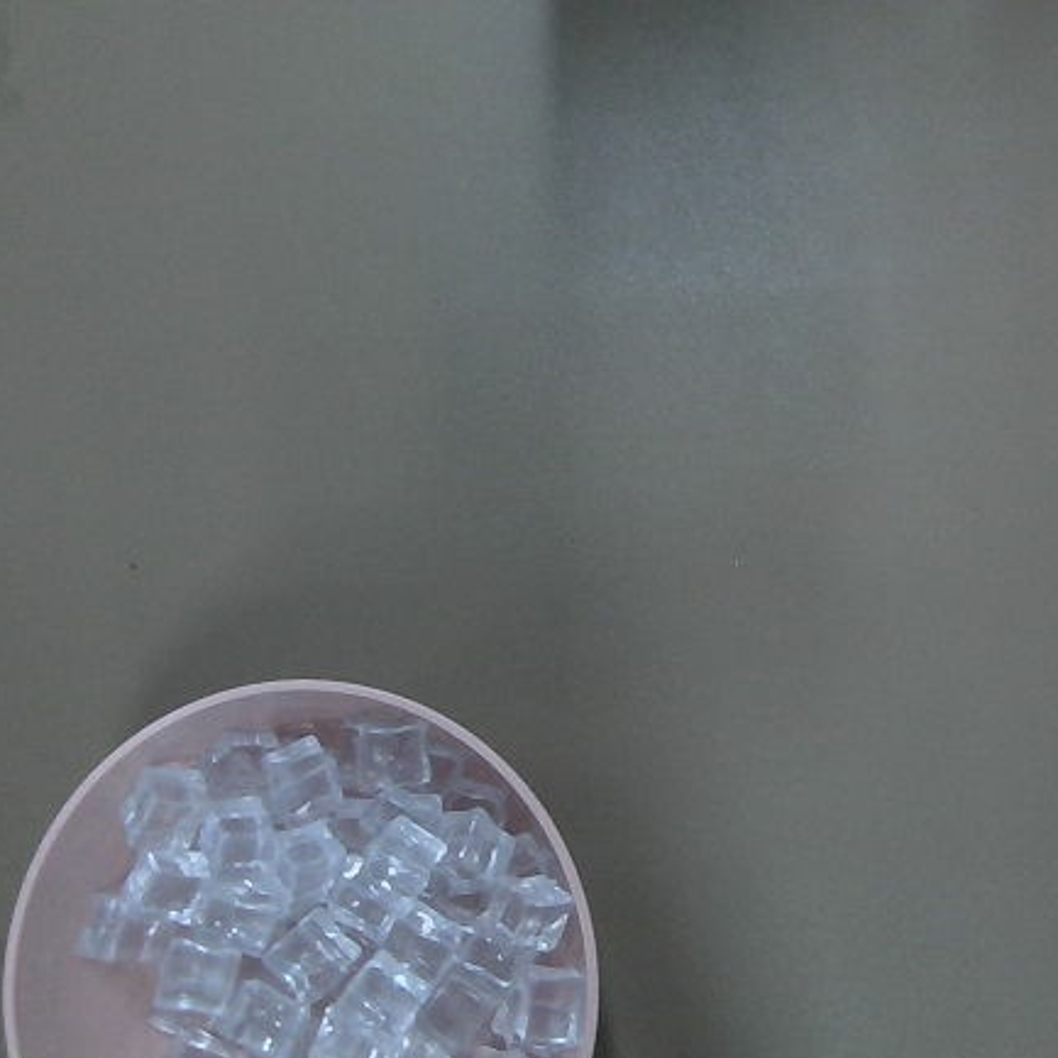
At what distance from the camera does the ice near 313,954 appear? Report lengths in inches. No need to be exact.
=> 16 inches
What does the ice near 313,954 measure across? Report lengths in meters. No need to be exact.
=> 0.03 meters
